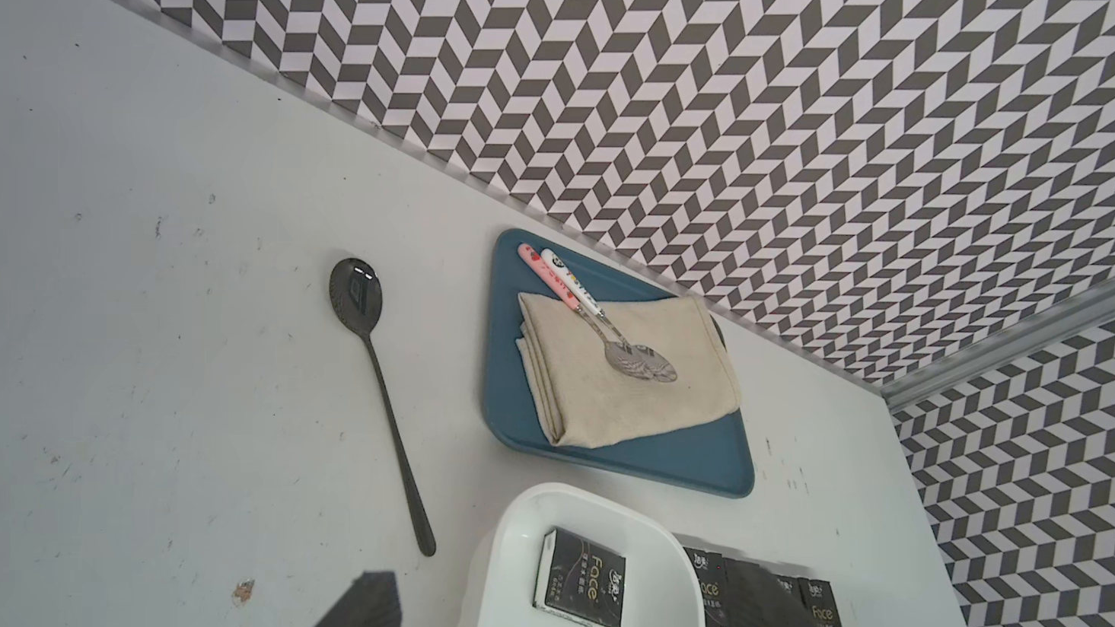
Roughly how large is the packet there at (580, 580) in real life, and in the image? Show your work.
Actual size ~ 6.7 cm
Endpoints: (539, 564), (622, 596)
Apparent size = sqrt((622 - 539)**2 + (596 - 564)**2) = 89 px
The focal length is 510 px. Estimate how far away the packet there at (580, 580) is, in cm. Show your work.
Distance from the camera = focal length * actual size / apparent size = 510 * 6.7 / 89 = 38.4 cm
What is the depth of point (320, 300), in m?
0.40
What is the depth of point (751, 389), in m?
0.65
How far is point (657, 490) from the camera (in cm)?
47.6
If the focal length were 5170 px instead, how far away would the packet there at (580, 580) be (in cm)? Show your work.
Distance from the camera = focal length * actual size / apparent size = 5170 * 6.7 / 89 = 389.2 cm
